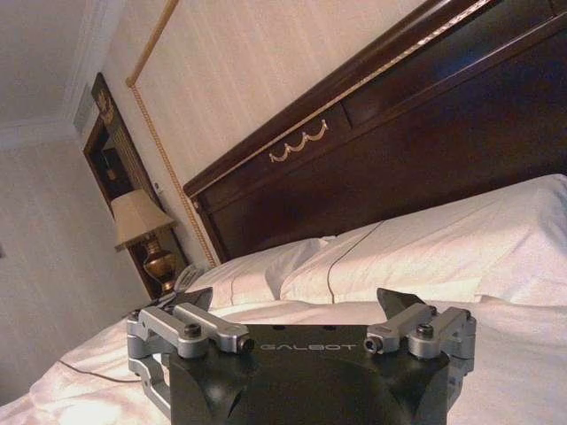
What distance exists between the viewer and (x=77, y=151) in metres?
3.439

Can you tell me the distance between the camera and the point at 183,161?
7.012 ft

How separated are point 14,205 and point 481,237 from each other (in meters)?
3.597

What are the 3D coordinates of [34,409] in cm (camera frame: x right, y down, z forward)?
(-67.9, 54.1, 95.7)

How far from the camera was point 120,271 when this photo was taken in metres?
3.406

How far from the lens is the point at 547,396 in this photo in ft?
1.198

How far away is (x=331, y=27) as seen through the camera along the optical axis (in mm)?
1158

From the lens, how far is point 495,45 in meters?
0.830

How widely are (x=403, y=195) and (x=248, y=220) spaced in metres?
0.870

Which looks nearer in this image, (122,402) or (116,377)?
(122,402)

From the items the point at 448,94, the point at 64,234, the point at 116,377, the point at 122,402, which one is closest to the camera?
the point at 122,402

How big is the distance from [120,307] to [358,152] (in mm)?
2993

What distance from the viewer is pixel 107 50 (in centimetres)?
233.8

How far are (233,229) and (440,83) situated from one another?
1.287 meters

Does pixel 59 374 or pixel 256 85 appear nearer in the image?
pixel 59 374

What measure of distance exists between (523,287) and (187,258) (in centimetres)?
230.7

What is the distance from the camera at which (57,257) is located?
10.207ft

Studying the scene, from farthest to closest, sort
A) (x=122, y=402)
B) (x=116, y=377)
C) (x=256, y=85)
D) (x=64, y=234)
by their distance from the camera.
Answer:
(x=64, y=234) → (x=256, y=85) → (x=116, y=377) → (x=122, y=402)

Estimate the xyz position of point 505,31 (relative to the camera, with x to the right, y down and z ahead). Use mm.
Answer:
(531, -432, 809)

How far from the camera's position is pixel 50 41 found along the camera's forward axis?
2.368 metres

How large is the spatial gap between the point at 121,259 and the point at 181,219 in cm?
140.6

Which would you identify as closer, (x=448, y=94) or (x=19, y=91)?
(x=448, y=94)

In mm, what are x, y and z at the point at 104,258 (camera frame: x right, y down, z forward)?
(-1698, 428, 3345)
